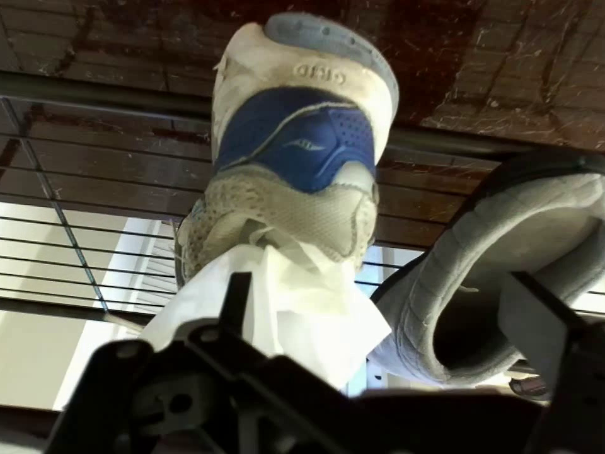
Input: Less than 100 millimetres between the lens and the grey slipper seen at 456,258? Yes or no?
Output: no
Input: Report the depth value at the spot at 294,108.
Output: roughly 182 millimetres
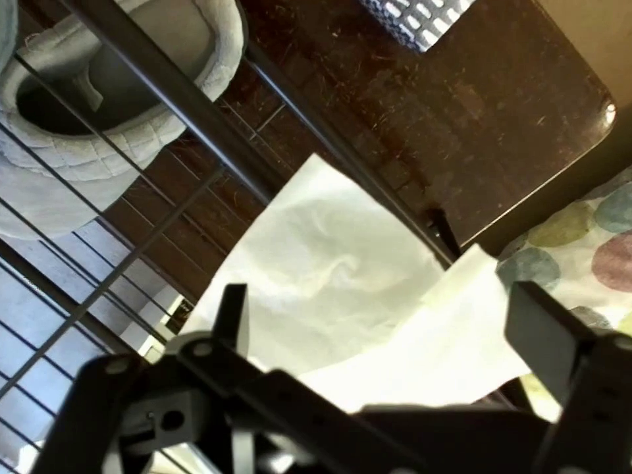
Input: Less than 600 millimetres between the lens and the spot at 62,170? Yes or no?
Output: yes
Input: Report the depth value at the spot at 467,199.
Output: roughly 532 millimetres
